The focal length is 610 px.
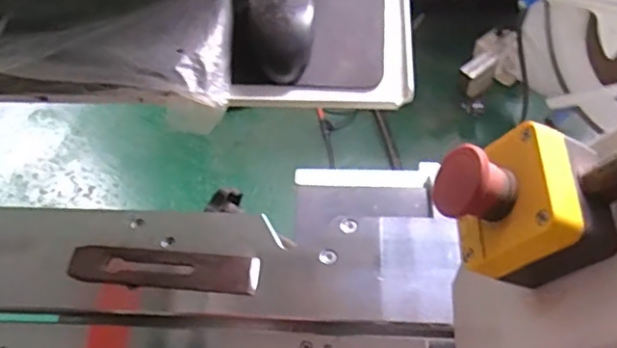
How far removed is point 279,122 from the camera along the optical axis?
192.3 centimetres

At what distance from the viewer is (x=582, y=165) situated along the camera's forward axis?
33.5 centimetres

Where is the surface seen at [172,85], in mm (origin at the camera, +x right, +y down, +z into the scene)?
(-112, -73, 502)

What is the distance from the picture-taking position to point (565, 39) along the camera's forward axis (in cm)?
162.5

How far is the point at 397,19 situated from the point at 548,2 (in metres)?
1.234

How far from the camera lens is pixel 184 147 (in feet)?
6.223

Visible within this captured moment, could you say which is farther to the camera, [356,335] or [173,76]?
[356,335]

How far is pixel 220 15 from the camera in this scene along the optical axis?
0.562 meters

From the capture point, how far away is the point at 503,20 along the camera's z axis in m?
2.111

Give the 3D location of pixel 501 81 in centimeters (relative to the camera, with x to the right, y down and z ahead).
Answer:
(58.3, -28.0, 187.2)

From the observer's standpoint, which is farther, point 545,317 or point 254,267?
point 254,267

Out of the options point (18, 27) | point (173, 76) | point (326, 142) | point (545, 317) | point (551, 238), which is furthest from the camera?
point (326, 142)

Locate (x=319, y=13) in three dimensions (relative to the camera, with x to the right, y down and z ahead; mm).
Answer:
(10, -149, 569)

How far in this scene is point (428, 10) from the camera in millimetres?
2133

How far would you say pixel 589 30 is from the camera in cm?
154.5

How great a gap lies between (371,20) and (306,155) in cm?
133.4

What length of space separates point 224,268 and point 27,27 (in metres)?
0.293

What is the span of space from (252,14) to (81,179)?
4.788 feet

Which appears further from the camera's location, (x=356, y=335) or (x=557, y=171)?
(x=356, y=335)

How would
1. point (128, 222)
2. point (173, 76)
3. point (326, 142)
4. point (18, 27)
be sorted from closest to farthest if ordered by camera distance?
point (173, 76) < point (18, 27) < point (128, 222) < point (326, 142)

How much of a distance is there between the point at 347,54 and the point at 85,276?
1.082 ft

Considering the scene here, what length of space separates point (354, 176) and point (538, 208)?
0.774 meters

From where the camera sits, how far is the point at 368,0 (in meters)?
0.590
